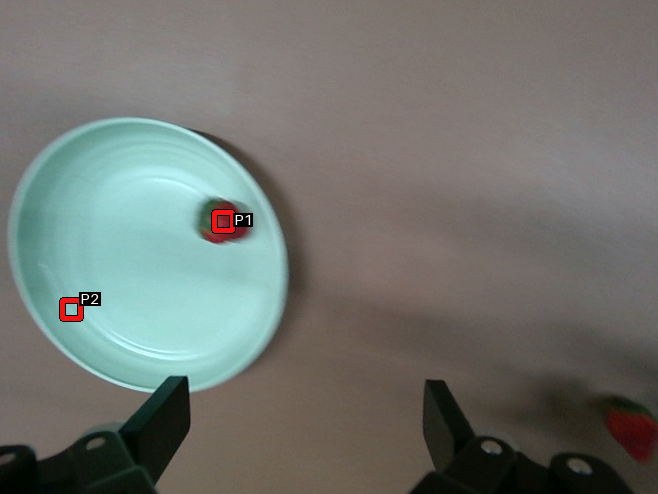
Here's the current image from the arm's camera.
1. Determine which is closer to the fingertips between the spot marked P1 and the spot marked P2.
the spot marked P1
